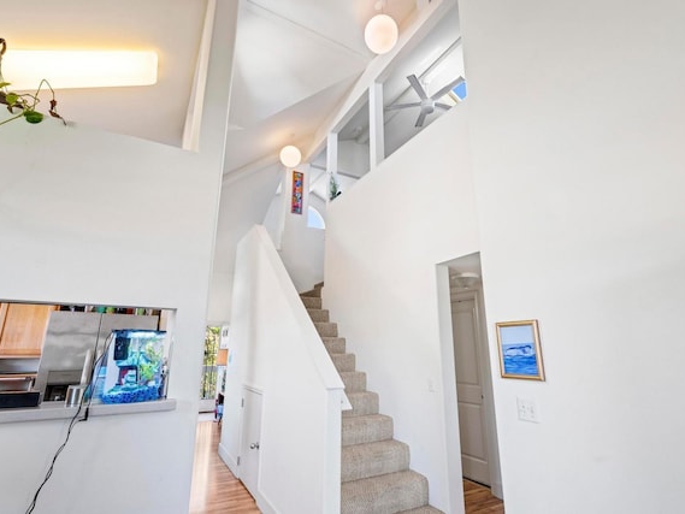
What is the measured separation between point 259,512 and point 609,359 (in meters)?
2.99

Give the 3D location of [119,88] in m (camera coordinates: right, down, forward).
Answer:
(-2.22, -1.69, 3.58)

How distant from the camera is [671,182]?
4.72 ft

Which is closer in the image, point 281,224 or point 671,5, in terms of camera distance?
point 671,5

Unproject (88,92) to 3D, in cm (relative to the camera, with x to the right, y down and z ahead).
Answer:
(-238, -155, 337)

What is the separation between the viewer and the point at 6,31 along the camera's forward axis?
2660 millimetres

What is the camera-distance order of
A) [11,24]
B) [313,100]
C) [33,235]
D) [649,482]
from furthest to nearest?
[313,100] → [11,24] → [33,235] → [649,482]

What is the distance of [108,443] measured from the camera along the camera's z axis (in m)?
1.94

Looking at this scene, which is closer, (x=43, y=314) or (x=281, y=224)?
(x=43, y=314)

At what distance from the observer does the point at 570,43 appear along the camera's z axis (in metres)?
1.87

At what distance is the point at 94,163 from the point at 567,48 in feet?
9.17

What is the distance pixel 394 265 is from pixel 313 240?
115 inches

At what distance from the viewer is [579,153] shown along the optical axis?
177cm

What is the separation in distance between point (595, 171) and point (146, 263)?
8.32ft

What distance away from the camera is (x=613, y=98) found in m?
1.66

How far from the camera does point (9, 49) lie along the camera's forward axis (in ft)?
9.18

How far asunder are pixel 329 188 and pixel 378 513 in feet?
13.4

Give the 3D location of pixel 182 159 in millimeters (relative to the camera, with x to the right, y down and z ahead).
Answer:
(-1089, -665, 2432)

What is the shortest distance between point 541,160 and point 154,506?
9.49 ft

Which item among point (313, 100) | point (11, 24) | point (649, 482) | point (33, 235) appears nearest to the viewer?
point (649, 482)

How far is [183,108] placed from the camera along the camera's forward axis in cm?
462

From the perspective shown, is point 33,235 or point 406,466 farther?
point 406,466

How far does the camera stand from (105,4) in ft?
9.05
